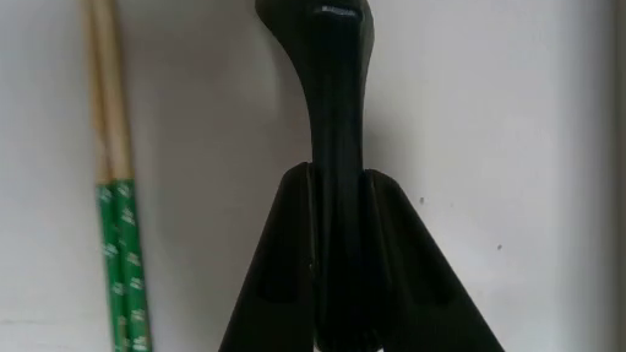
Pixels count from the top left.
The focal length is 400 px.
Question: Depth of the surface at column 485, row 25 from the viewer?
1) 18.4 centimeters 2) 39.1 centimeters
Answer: 1) 18.4 centimeters

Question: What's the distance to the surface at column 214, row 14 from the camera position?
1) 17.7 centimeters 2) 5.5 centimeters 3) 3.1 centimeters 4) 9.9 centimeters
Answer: 1) 17.7 centimeters

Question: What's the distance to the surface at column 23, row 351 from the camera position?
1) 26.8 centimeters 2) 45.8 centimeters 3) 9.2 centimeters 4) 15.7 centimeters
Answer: 4) 15.7 centimeters

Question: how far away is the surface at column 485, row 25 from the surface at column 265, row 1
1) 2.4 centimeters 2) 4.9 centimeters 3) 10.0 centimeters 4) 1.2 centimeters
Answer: 3) 10.0 centimeters

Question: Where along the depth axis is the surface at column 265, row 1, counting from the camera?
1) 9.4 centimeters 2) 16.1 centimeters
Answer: 2) 16.1 centimeters

